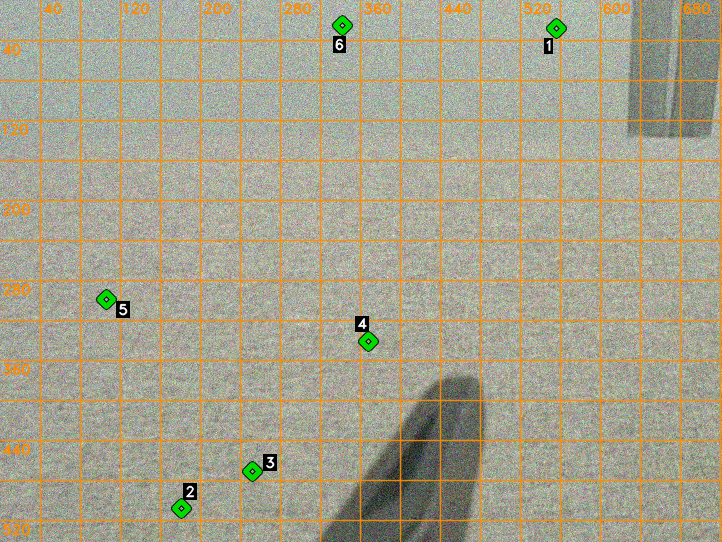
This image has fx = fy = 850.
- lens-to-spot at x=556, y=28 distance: 70.7cm
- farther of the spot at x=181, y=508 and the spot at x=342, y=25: The spot at x=342, y=25
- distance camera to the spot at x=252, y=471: 24.3cm
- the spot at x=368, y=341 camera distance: 28.4cm
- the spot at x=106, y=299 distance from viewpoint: 33.0cm
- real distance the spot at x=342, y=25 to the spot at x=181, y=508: 56.6cm
